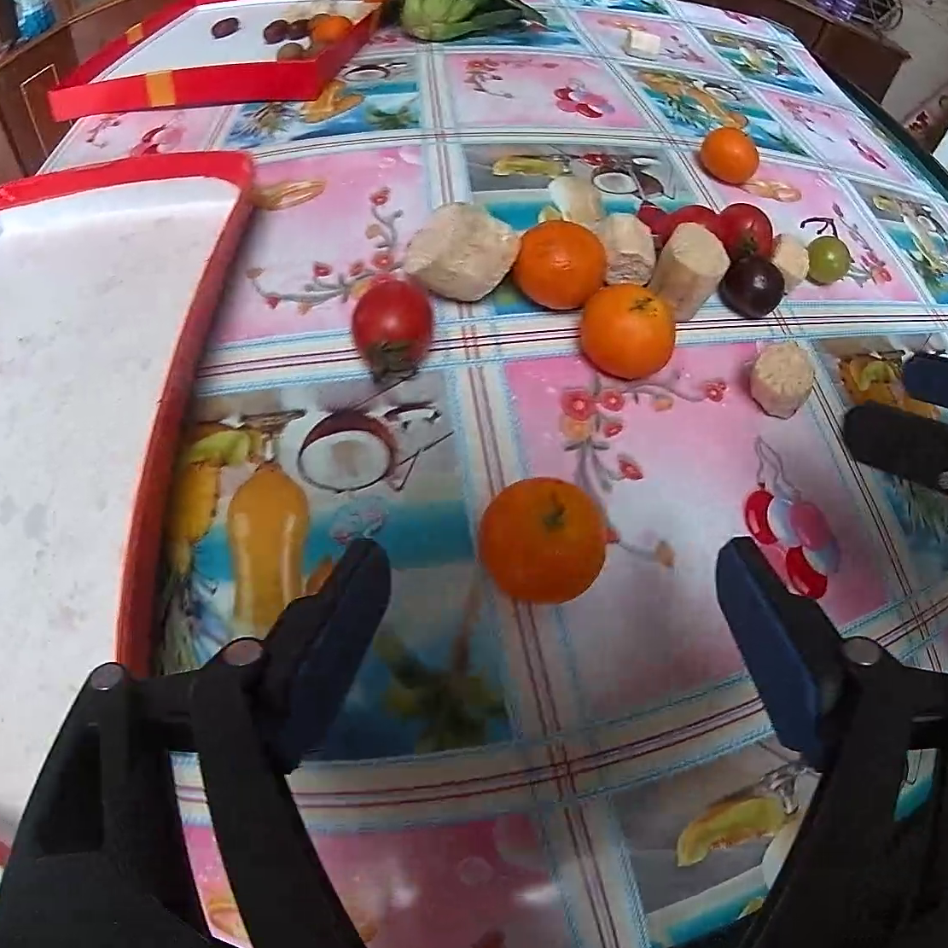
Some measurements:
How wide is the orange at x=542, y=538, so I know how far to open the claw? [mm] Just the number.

35

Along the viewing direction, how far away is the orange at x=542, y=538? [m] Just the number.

0.130

